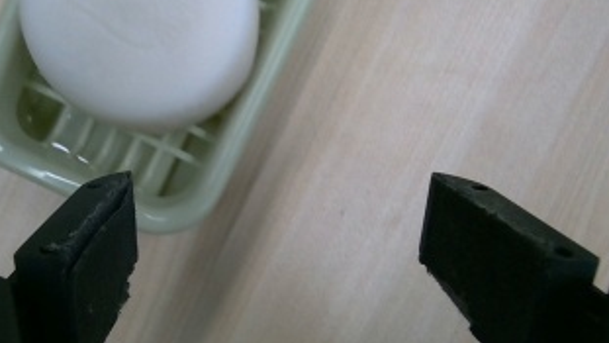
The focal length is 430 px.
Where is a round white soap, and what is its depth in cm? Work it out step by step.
Position in the image: (140, 2)
Endpoints: (24, 34), (257, 34)
Size in pixels = 257 - 24 = 233 px
True size ≈ 6.3 cm
Depth = focal length × true size / size in pixels = 430 × 6.3 / 233 = 11.6 cm
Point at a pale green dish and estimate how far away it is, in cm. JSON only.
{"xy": [40, 138], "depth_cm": 14.5}
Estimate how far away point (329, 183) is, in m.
0.17
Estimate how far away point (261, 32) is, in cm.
13.6
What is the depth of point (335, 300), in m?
0.17
